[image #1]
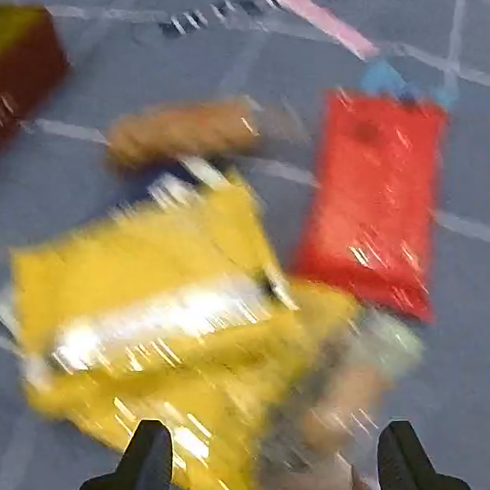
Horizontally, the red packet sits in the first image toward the right.
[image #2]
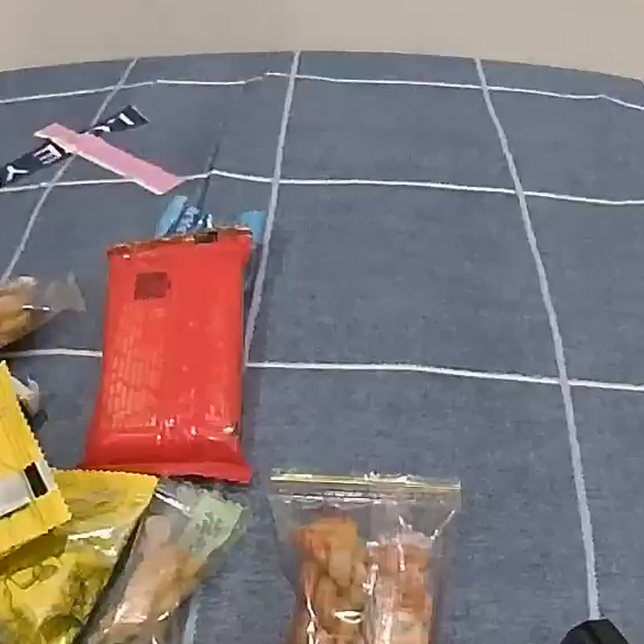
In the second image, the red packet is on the left.
